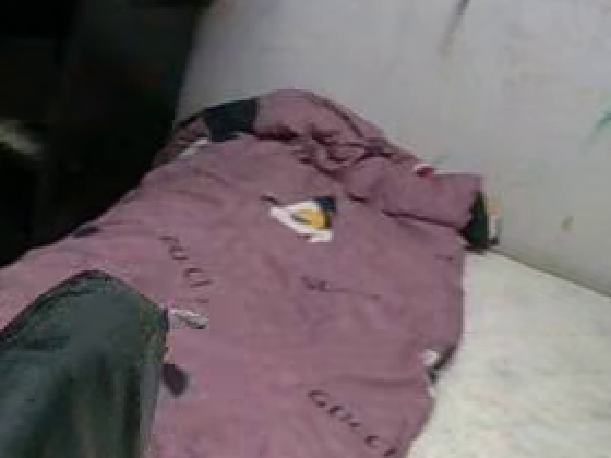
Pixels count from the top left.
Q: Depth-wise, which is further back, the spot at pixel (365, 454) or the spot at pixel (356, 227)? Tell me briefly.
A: the spot at pixel (356, 227)
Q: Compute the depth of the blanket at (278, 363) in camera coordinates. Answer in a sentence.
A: The blanket at (278, 363) sits about 83.2 cm away.
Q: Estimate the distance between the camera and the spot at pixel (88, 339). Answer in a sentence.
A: The spot at pixel (88, 339) sits about 8.1 cm away.
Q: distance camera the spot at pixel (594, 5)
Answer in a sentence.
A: Its depth is about 126.8 cm.
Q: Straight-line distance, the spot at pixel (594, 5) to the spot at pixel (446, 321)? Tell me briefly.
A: Somewhere around 56.2 cm.
